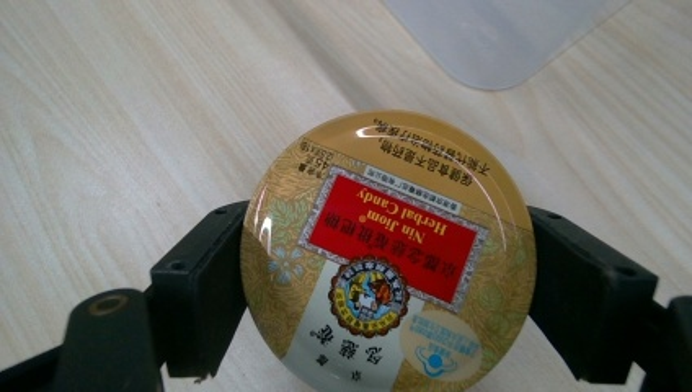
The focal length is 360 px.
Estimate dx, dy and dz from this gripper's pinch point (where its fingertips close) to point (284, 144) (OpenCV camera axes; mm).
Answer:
(-36, -30, 49)

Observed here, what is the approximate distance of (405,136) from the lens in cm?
8.1

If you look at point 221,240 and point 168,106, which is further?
point 168,106

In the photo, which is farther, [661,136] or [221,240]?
[661,136]

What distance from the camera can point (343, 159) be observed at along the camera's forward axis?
0.264ft

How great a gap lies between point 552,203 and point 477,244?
0.340 ft

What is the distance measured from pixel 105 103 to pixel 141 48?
0.03m

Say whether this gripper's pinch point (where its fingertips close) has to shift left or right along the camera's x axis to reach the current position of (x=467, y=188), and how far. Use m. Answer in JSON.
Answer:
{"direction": "right", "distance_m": 0.018}

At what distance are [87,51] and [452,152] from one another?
7.17 inches

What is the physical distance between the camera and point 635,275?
6.3cm

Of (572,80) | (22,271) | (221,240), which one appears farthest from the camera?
(572,80)

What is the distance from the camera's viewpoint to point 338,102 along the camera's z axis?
16.6 centimetres

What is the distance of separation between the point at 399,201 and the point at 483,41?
135 mm

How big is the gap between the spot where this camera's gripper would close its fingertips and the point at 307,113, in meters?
0.07

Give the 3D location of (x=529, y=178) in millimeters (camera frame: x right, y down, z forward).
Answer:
(84, -8, 161)

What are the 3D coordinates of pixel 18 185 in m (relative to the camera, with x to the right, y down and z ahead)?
(-0.144, -0.005, 0.155)

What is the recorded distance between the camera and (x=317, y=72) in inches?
6.64

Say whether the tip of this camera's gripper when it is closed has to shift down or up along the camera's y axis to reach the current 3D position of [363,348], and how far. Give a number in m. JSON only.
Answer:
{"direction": "down", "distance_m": 0.027}

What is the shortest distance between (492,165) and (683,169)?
0.488 ft

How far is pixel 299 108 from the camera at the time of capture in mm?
165

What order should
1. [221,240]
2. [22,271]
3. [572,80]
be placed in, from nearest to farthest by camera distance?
[221,240]
[22,271]
[572,80]

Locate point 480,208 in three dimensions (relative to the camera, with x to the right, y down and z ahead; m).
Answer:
(0.030, 0.003, 0.079)

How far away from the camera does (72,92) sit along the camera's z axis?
0.539ft

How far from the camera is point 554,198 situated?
15.9 centimetres

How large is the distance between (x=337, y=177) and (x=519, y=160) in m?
0.12

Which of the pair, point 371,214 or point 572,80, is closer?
point 371,214

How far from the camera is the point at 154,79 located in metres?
0.17
